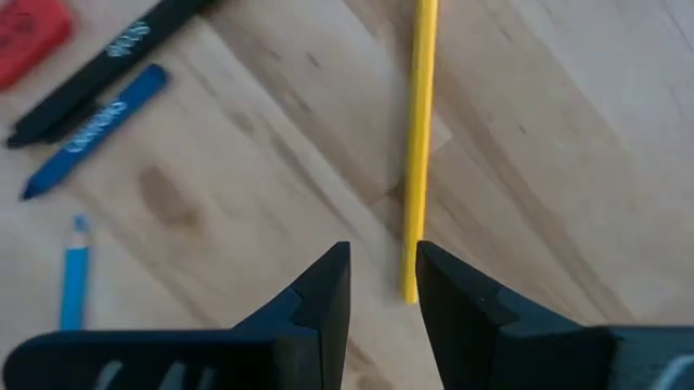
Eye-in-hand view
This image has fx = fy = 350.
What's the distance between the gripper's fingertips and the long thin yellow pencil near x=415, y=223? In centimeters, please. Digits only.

3.4

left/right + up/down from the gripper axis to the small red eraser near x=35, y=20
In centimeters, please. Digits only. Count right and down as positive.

-14.1, -7.3

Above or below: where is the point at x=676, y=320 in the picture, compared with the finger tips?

below

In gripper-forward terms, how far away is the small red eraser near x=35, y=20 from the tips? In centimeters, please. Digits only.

6.3

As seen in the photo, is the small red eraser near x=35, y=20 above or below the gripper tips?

above

